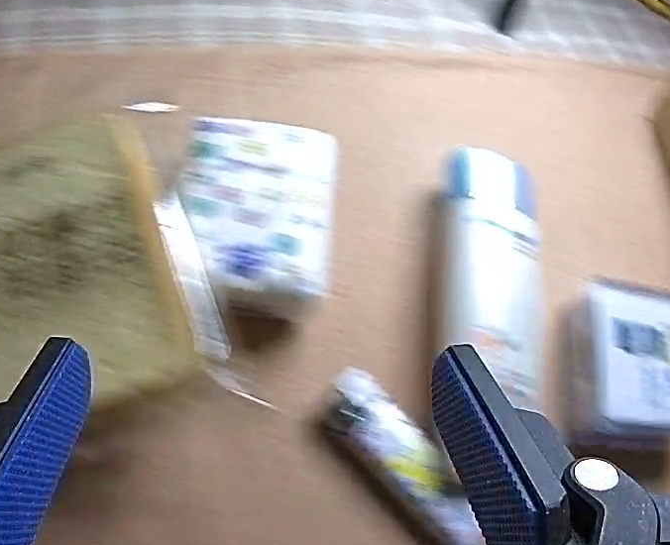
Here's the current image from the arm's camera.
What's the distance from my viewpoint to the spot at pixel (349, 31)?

32.9 cm.

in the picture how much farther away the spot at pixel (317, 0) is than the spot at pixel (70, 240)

15.2 cm.

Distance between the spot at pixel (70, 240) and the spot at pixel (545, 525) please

16.1 cm.

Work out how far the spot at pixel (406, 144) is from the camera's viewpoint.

29.6 cm.

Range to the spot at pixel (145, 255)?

18.2 cm.

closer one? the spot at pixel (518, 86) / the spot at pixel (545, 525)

The spot at pixel (545, 525).

